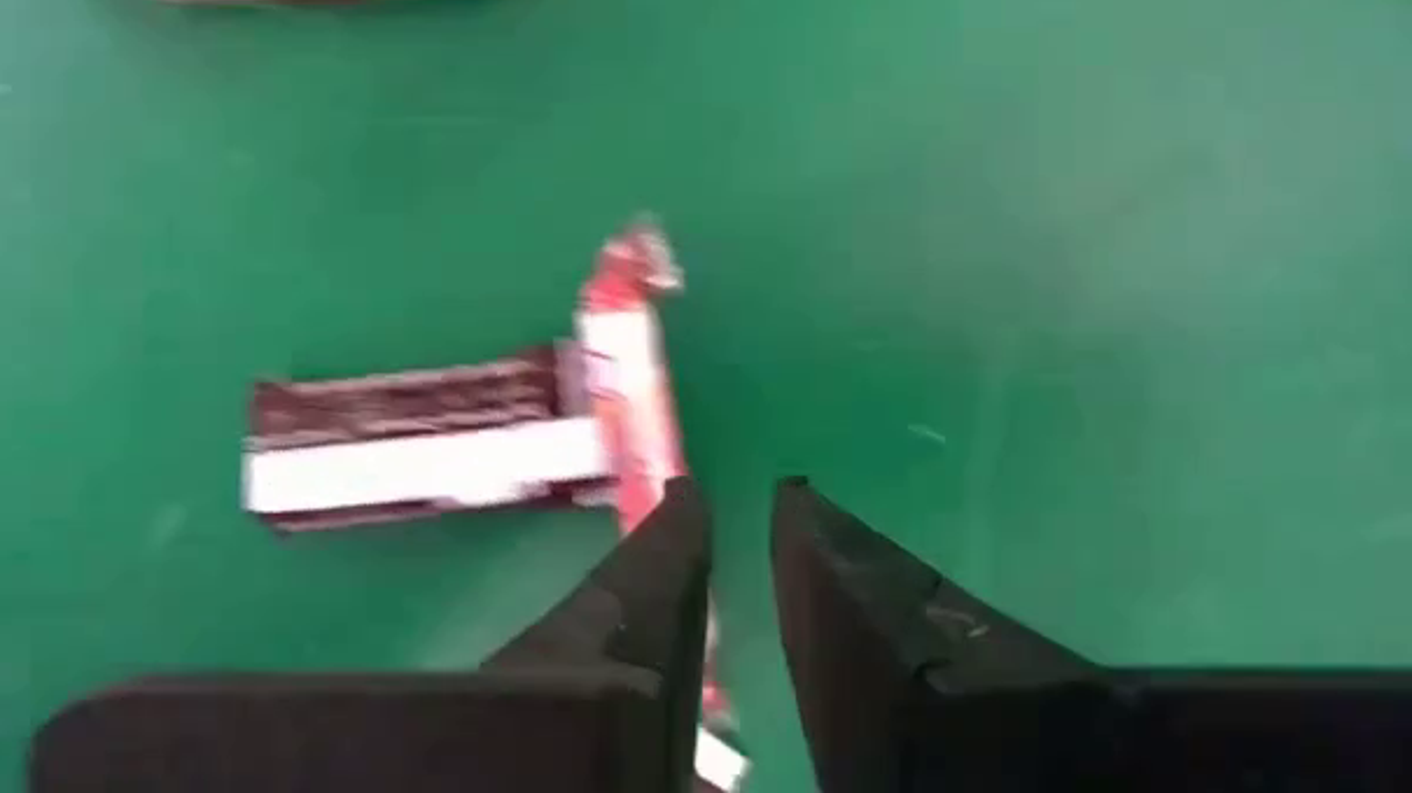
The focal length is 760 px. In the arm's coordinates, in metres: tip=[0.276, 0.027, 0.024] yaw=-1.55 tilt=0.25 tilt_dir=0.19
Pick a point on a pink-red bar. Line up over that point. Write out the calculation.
Pink-red bar: at (626, 386)
Where the gripper would land: (733, 462)
Offset right in the image ≈ -0.019 m
Offset up in the image ≈ 0.015 m
Image right, in the arm's axes = (cos(yaw), sin(yaw)) = (cos(-1.55), sin(-1.55)) = (0.021, -1.000)
Image up, in the arm's axes = (-sin(yaw), cos(yaw)) = (1.000, 0.021)
Move = offset right × image right + offset up × image up = -0.019 × (0.021, -1.000) + 0.015 × (1.000, 0.021) = (0.015, 0.019) m
Target = tip + move = (0.276, 0.027) + (0.015, 0.019) = (0.291, 0.046) m
Length of the move = √(0.015² + 0.019²) = 0.024 m
Lined up before the move (within 0.02 m)? 0.024 ≥ 0.02, so no
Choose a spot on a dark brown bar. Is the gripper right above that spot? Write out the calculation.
Dark brown bar: at (416, 441)
Where the gripper would land: (733, 462)
Offset right in the image ≈ -0.057 m
Offset up in the image ≈ 0.005 m
Image right, in the arm's axes = (cos(yaw), sin(yaw)) = (cos(-1.55), sin(-1.55)) = (0.021, -1.000)
Image up, in the arm's axes = (-sin(yaw), cos(yaw)) = (1.000, 0.021)
Move = offset right × image right + offset up × image up = -0.057 × (0.021, -1.000) + 0.005 × (1.000, 0.021) = (0.004, 0.057) m
Target = tip + move = (0.276, 0.027) + (0.004, 0.057) = (0.280, 0.084) m
Length of the move = √(0.004² + 0.057²) = 0.057 m
Lined up (within 0.02 m)? 0.057 ≥ 0.02, so no
